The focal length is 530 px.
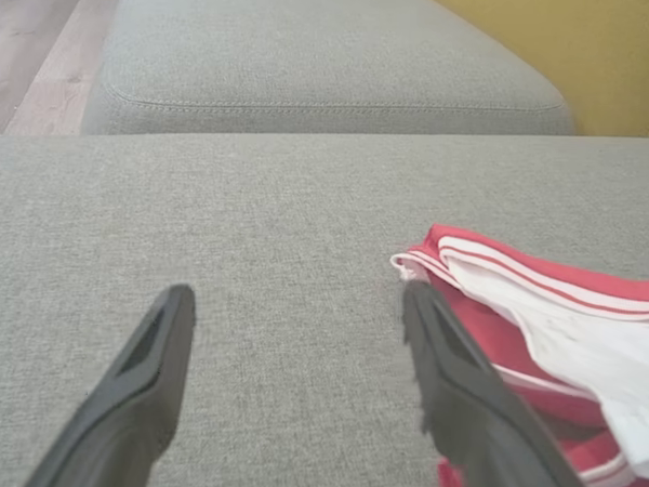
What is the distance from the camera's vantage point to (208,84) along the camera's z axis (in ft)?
1.73

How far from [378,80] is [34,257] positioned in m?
0.43

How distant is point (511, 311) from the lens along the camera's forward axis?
7.94 inches

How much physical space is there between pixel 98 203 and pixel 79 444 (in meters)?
0.23

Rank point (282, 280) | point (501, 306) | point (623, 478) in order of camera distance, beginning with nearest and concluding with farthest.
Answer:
point (623, 478) < point (501, 306) < point (282, 280)

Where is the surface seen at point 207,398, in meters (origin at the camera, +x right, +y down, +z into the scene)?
(-0.041, 0.055, 0.183)

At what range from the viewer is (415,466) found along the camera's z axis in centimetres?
17.2

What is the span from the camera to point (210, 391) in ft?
0.61

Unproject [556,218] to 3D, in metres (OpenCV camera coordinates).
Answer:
(0.130, -0.014, 0.304)

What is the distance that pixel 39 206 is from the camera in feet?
0.89

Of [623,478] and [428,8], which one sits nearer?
[623,478]

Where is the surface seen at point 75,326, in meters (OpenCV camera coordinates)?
(-0.098, 0.033, 0.202)

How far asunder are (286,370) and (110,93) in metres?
0.43

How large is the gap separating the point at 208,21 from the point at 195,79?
0.14 metres

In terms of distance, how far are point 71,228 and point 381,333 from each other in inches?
6.27

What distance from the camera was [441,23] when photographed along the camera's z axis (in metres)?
0.76

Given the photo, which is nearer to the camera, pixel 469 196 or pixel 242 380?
pixel 242 380

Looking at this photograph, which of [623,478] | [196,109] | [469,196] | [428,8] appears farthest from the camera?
[428,8]

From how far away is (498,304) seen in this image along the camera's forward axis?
0.21m

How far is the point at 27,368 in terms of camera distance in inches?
7.25

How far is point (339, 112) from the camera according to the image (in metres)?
0.55

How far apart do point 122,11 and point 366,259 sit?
0.66 metres

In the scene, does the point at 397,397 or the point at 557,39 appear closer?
the point at 397,397
